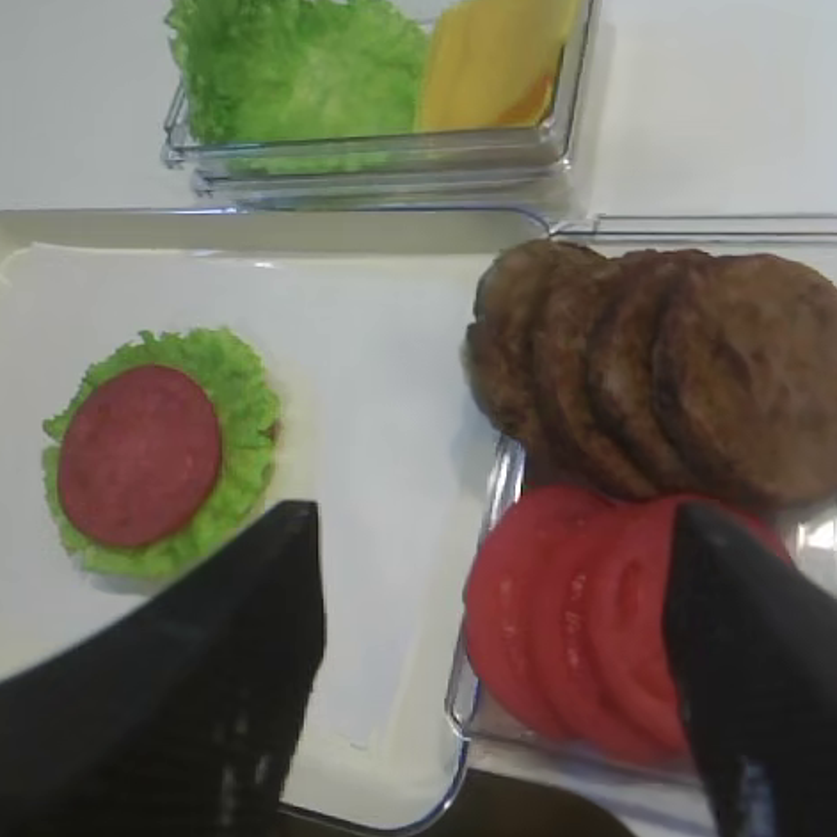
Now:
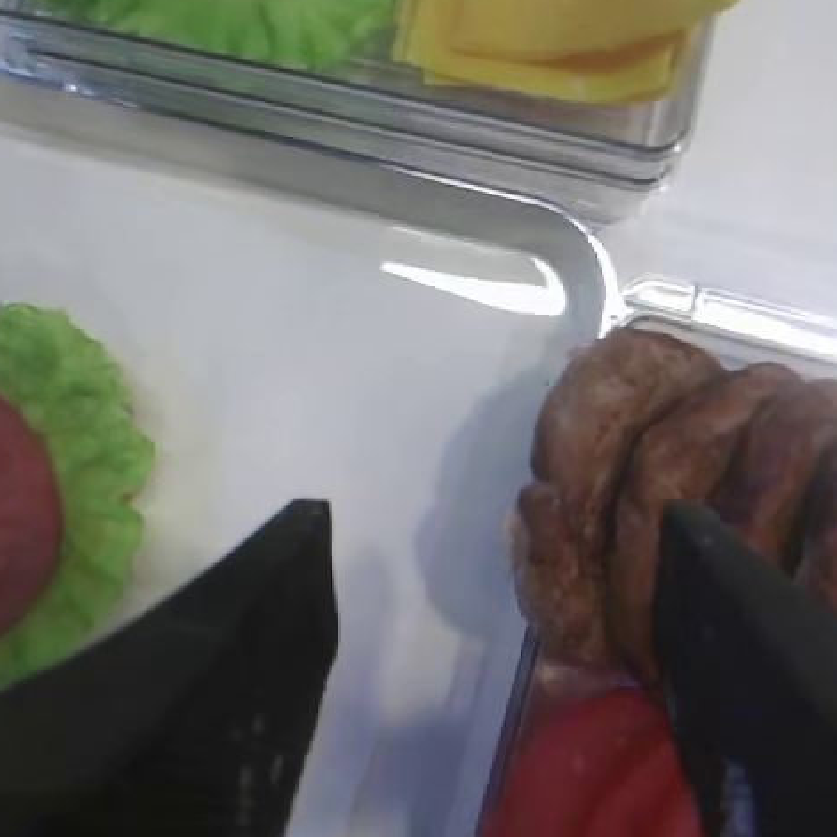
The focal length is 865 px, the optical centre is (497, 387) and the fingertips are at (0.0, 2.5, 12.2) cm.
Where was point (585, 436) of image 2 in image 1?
[502, 285]
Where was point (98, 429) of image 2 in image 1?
[245, 394]
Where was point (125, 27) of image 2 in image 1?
[253, 140]
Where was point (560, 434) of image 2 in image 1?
[486, 286]
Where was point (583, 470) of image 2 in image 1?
[502, 304]
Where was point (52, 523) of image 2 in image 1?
[216, 453]
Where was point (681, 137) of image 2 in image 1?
[559, 125]
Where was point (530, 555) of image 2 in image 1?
[473, 358]
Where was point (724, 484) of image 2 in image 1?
[605, 312]
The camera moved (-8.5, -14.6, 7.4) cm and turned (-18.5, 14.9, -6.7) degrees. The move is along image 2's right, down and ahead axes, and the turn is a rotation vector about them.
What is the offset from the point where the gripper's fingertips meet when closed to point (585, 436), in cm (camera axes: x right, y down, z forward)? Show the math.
In image 1: (502, 285)
Lens distortion: small
Without the rotation = (502, 285) rotated by (18.5, -14.9, 6.7) degrees = (291, -43)
Disparity in y = -43 - 436 = -479 px
Pixels from centre = -43 - 387 = -430 px
Depth = (focal length * move down - pixels from centre * move ahead) / disparity = (865 * (-14.6) - (-430) * 7.4) / (-479) = (-12629 - (-3182)) / (-479) = -9447 / (-479) = 19.7 cm
Right of the camera = (x - centre x) * depth / focal length = (585 - 497) * 19.7 / 865 = 2.0 cm
Down from the camera = (y - centre y) * depth / focal length = (436 - 387) * 19.7 / 865 = 1.1 cm
Offset = (right, down, depth) - fingertips = (2.0, 1.1, 19.7) - (0.0, 2.5, 12.2) = (2.0, -1.4, 7.5) cm
Is that point where the fingertips would close? no
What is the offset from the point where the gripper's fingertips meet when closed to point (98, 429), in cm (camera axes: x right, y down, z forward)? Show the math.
In image 1: (245, 394)
Lens distortion: small
Without the rotation = (245, 394) rotated by (18.5, -14.9, 6.7) degrees = (-33, 35)
Disparity in y = 35 - 429 = -394 px
Pixels from centre = 35 - 387 = -352 px
Depth = (focal length * move down - pixels from centre * move ahead) / disparity = (865 * (-14.6) - (-352) * 7.4) / (-394) = (-12629 - (-2604.8)) / (-394) = -10024.2 / (-394) = 25.4 cm
Right of the camera = (x - centre x) * depth / focal length = (98 - 497) * 25.4 / 865 = -11.7 cm
Down from the camera = (y - centre y) * depth / focal length = (429 - 387) * 25.4 / 865 = 1.2 cm
Offset = (right, down, depth) - fingertips = (-11.7, 1.2, 25.4) - (0.0, 2.5, 12.2) = (-11.7, -1.3, 13.2) cm
Is that point where the fingertips would close? no
